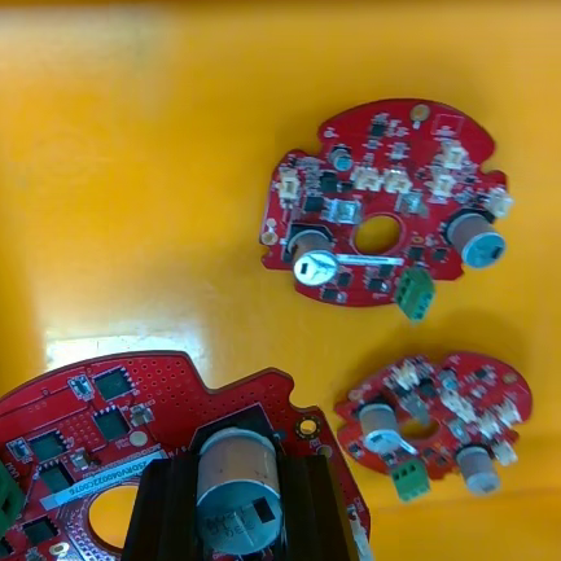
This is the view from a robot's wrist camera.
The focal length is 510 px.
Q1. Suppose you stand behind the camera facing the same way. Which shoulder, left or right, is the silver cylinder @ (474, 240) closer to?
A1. Right

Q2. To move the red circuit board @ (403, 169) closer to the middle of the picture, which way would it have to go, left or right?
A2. Left

